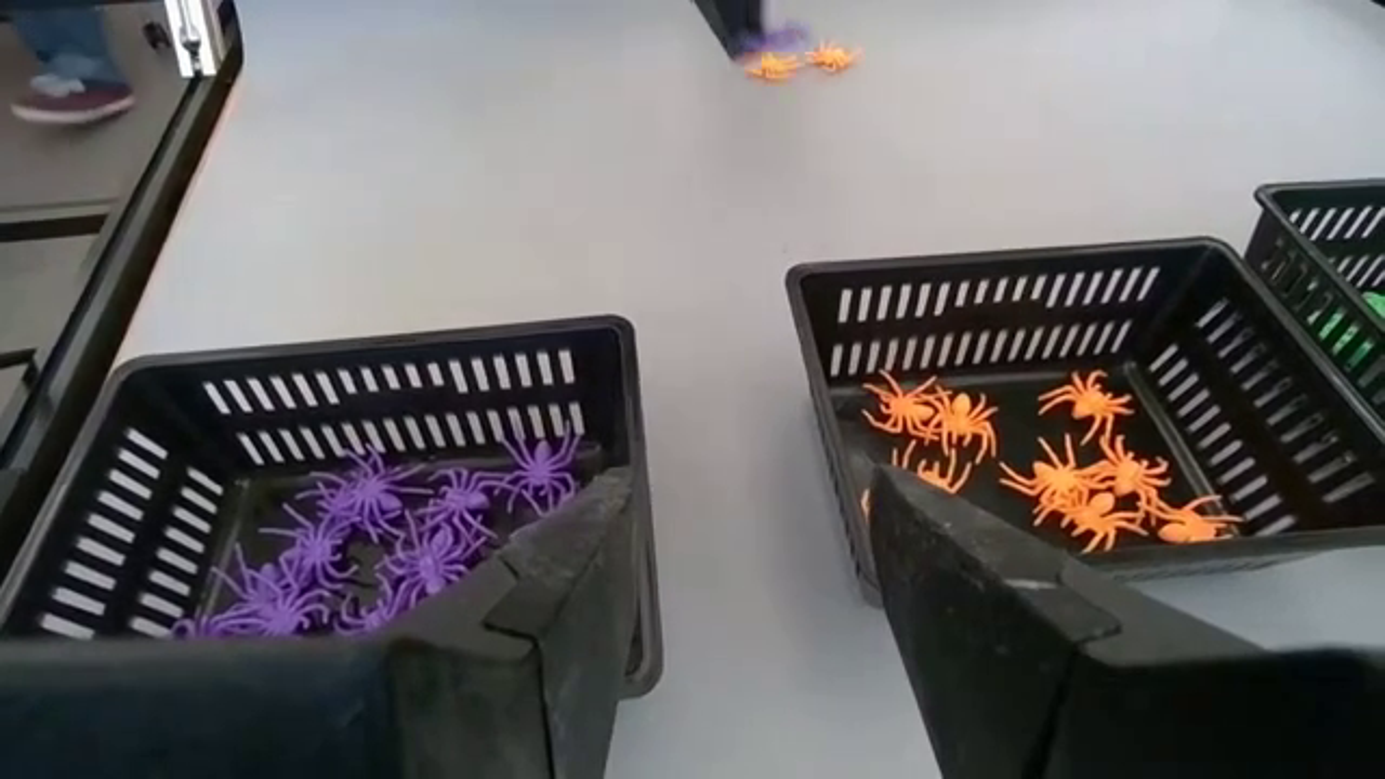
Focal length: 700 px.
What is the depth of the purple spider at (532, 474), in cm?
24.1
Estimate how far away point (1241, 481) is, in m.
0.23
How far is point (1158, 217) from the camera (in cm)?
33.1
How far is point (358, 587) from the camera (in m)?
0.22
